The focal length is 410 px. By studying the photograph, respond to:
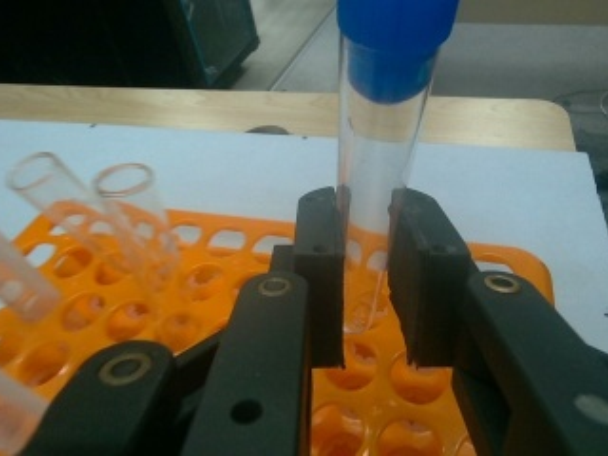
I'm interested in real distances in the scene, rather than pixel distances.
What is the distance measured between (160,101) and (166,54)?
1.14m

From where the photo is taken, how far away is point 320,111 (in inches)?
15.07

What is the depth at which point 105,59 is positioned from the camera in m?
1.35

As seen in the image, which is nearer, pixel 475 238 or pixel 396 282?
pixel 396 282

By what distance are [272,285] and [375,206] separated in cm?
2.5

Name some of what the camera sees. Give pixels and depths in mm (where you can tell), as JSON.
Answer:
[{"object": "clear blue-capped tube", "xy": [386, 114]}, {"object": "orange rack", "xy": [504, 259], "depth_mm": 157}]

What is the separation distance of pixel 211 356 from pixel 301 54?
2.14 metres

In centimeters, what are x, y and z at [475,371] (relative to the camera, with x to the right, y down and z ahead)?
(3.1, 2.6, 7.2)

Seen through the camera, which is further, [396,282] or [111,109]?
[111,109]

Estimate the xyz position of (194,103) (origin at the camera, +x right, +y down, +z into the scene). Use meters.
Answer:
(-0.111, -0.128, 0.431)

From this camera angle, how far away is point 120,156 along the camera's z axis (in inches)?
13.55

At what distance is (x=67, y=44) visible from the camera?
1.29 metres

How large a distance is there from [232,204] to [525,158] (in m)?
0.20

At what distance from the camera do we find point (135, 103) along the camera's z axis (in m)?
0.45

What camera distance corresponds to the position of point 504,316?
0.06m

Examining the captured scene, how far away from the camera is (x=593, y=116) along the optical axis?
1393 mm

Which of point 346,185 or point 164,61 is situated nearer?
point 346,185

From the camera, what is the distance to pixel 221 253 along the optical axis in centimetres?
18.8
